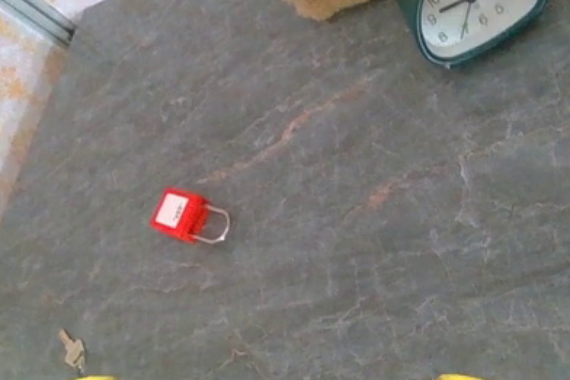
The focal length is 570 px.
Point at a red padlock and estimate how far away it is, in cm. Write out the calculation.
Location: (183, 211)
Opposite edges: (183, 240), (203, 197)
Span in the image = sqrt((203 - 183)^2 + (240 - 197)^2) = 47 px
Real span: about 4.0 cm
Distance from the camera = focal length * real span / span in the image = 570 * 4.0 / 47 = 48.5 cm
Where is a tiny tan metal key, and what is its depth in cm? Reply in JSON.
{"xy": [73, 345], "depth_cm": 52.7}
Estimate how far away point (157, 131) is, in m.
0.590
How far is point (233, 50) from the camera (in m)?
0.570
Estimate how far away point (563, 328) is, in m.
0.292
